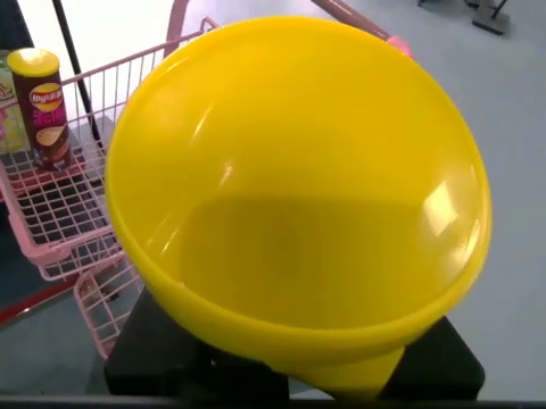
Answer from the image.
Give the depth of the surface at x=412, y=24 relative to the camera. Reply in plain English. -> The surface at x=412, y=24 is at a depth of 248 cm.
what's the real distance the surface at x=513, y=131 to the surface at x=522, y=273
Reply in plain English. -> The actual distance between the surface at x=513, y=131 and the surface at x=522, y=273 is close to 90 cm.
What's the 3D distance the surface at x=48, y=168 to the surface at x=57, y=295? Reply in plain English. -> The surface at x=48, y=168 and the surface at x=57, y=295 are 57 cm apart.
